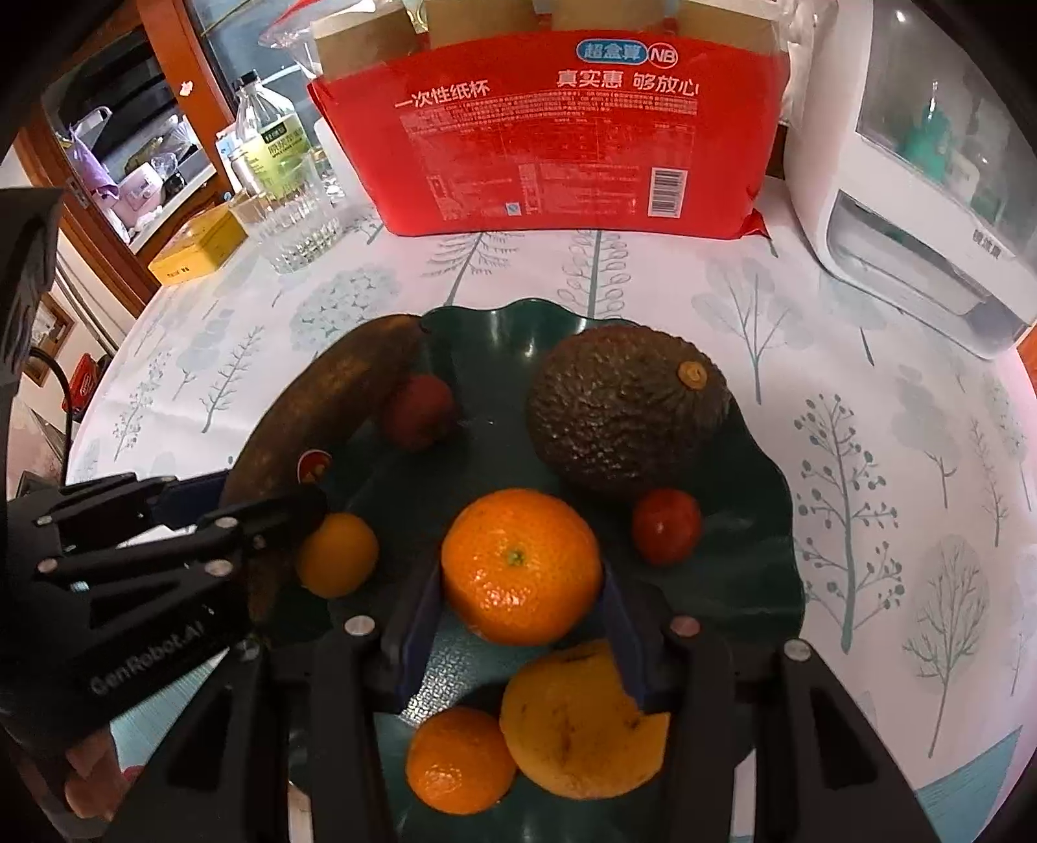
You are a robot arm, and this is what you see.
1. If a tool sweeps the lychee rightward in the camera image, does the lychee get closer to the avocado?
yes
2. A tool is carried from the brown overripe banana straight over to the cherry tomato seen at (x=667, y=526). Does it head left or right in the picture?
right
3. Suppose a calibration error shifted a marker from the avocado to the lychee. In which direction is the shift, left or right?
left
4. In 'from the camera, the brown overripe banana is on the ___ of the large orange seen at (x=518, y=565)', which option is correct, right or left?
left
